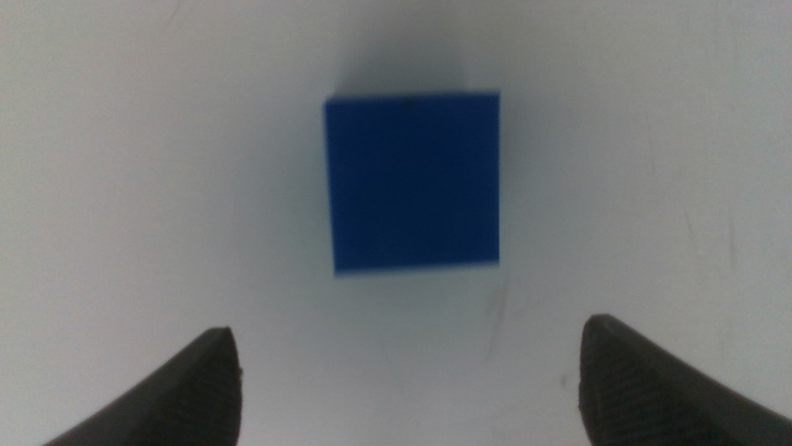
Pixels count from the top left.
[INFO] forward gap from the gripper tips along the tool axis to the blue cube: 2.3in
